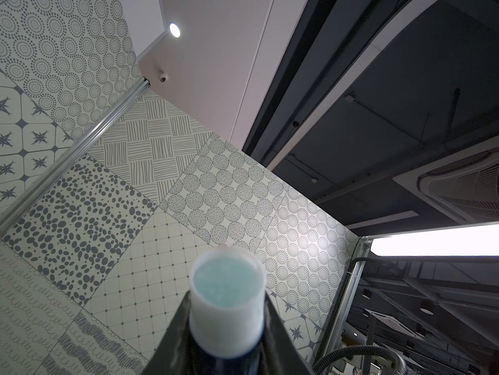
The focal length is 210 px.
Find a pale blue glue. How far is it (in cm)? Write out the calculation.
Pixel: (226, 279)
Opposite edges: (193, 282), (259, 282)
Size in pixels = 259 - 193 = 66 px
Actual size: about 2.1 cm
Distance from the camera = focal length * actual size / size in pixels = 210 * 2.1 / 66 = 6.7 cm
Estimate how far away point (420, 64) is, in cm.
193.0
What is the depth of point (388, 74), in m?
2.154
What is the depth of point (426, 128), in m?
2.308
